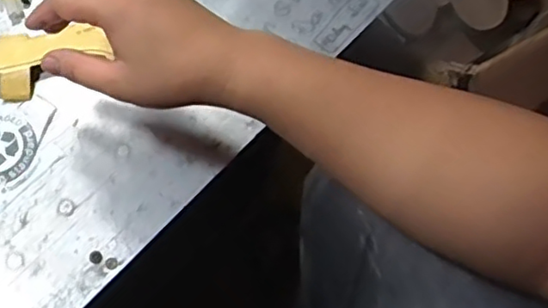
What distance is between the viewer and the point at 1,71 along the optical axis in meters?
0.557

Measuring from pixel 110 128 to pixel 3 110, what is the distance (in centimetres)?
10.3

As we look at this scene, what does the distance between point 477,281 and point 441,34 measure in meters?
0.649

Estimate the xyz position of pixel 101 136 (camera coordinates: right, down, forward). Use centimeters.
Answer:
(-16.0, -1.6, 56.8)

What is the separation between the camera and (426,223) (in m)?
0.443

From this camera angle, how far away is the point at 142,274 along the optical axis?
95.0 centimetres

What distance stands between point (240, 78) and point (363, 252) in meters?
0.178

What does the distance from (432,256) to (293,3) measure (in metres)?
0.299

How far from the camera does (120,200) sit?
54.6 cm

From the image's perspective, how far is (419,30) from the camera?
1.043 meters

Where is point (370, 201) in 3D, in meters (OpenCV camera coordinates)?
(0.065, 0.032, 0.453)

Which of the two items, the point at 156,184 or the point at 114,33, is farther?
the point at 156,184

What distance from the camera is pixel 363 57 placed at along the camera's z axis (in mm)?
784

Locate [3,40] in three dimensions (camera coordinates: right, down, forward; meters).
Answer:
(-0.262, -0.109, 0.571)

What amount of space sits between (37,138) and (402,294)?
0.339m

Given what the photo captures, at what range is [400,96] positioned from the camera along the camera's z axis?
1.433 feet

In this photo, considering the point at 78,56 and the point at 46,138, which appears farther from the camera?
the point at 46,138

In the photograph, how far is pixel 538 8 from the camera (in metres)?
1.061

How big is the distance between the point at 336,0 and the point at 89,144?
294mm

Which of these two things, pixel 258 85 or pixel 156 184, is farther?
pixel 156 184

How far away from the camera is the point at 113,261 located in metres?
0.525
